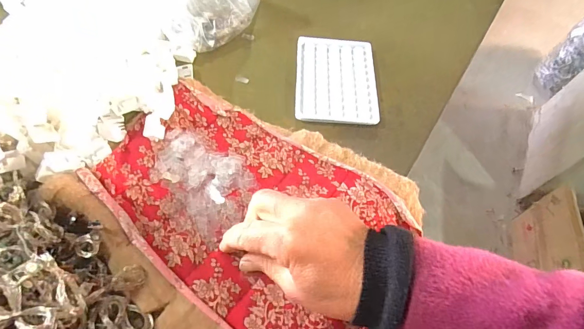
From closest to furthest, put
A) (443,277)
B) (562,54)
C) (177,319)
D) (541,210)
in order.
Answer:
1. (443,277)
2. (177,319)
3. (541,210)
4. (562,54)

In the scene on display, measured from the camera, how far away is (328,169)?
0.35m

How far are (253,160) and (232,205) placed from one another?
2.13 inches

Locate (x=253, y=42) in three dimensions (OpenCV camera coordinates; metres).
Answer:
(-0.051, -0.162, 0.463)

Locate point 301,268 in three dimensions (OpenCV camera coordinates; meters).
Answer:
(0.006, 0.070, 0.235)

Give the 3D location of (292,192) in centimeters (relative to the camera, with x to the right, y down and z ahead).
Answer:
(0.1, 2.8, 34.3)

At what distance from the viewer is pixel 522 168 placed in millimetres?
1224

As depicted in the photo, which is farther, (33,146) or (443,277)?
(33,146)

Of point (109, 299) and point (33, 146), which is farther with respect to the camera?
point (33, 146)

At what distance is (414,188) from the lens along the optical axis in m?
0.35

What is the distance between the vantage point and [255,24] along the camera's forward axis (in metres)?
0.48

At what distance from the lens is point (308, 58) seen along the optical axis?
1.447 feet

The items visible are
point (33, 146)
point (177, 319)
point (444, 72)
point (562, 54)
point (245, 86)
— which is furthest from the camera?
point (562, 54)

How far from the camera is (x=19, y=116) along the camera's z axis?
1.071 feet

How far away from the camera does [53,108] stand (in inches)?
13.56

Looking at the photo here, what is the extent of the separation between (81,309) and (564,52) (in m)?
1.74

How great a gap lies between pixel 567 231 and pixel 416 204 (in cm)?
74.6

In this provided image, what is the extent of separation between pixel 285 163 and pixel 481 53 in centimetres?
139.4

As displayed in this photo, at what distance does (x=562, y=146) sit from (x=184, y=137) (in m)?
1.17

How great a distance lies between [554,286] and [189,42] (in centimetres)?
42.9

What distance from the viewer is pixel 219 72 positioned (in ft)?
1.41

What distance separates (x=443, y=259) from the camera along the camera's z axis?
0.787 ft

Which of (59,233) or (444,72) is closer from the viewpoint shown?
(59,233)
